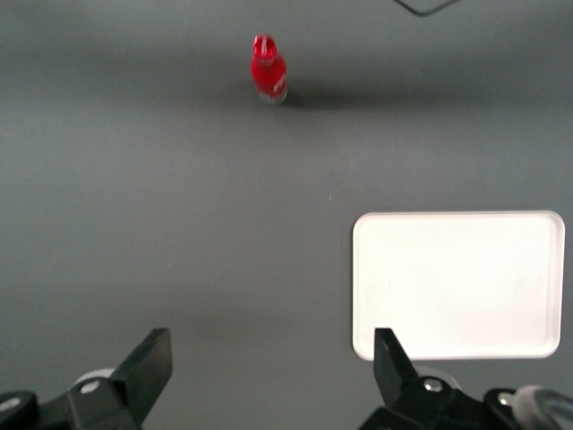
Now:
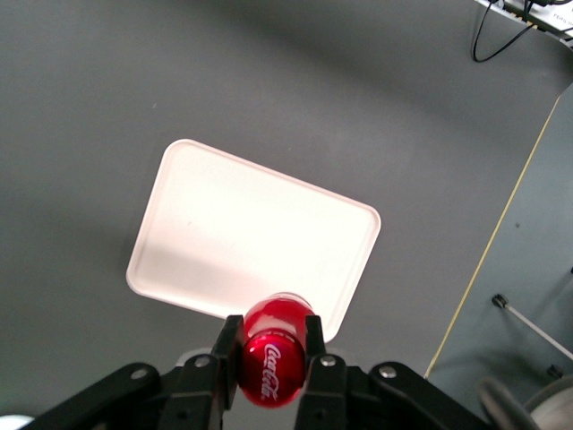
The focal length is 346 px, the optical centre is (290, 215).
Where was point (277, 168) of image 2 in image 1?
[449, 209]
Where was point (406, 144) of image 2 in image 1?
[558, 143]
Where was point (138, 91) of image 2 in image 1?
[315, 190]
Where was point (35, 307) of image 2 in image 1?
[287, 396]
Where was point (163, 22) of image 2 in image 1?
[317, 129]
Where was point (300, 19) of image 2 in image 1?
[423, 79]
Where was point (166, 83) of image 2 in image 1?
[334, 175]
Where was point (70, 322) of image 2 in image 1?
[318, 401]
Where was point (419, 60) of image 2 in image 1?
[541, 66]
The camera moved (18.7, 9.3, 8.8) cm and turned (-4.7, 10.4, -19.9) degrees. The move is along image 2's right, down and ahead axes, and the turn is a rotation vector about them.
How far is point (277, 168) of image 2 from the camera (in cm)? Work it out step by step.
In image 1: (449, 209)
Lens distortion: small
Without the rotation = (449, 209) rotated by (4.7, -10.4, 19.9) degrees = (377, 223)
Disparity in x = 377 − 277 = 100 px
Pixels from centre = 377 − 290 = 87 px
Depth = (focal length × move right − pixels from centre × move ahead) ÷ disparity = (346 × 18.7 − 87 × 8.8) ÷ 100 = (6470.2 − 765.6) ÷ 100 = 5704.6 ÷ 100 = 57.0 cm
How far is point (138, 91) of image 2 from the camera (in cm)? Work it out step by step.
In image 1: (315, 190)
Lens distortion: small
Without the rotation = (315, 190) rotated by (4.7, -10.4, 19.9) degrees = (265, 161)
Disparity in x = 265 − 138 = 127 px
Pixels from centre = 265 − 290 = -25 px
Depth = (focal length × move right − pixels from centre × move ahead) ÷ disparity = (346 × 18.7 − (-25) × 8.8) ÷ 127 = (6470.2 − (-220)) ÷ 127 = 6690.2 ÷ 127 = 52.7 cm
